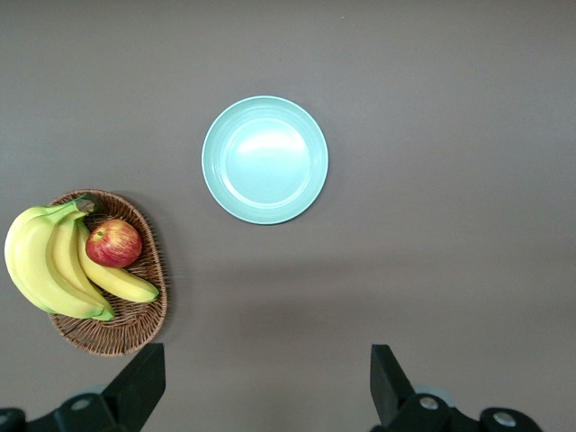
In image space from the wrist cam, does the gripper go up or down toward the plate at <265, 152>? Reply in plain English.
Up, in the camera frame.
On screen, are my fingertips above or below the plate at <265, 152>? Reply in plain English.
In the image, the fingertips are below the plate at <265, 152>.
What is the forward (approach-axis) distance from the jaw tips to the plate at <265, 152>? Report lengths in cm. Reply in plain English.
Still 41.1 centimeters.
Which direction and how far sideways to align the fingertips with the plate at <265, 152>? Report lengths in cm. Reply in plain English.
About 3.2 centimeters left.
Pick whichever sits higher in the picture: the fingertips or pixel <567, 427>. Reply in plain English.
The fingertips are higher in the picture.
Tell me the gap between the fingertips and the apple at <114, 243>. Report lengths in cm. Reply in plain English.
I estimate 42.9 centimeters.
